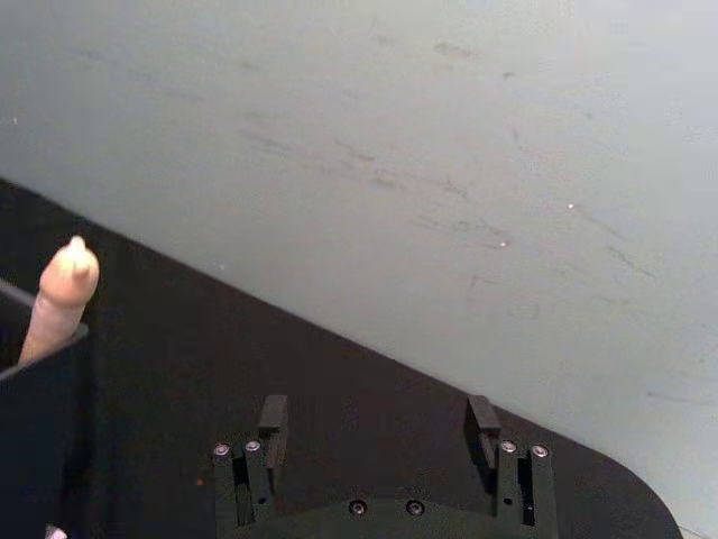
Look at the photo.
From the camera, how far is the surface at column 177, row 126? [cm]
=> 44.5
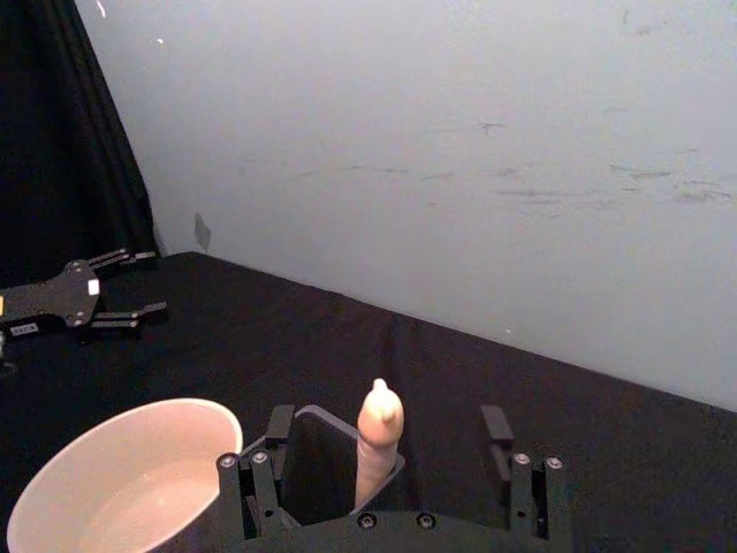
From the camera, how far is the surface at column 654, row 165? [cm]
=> 32.6
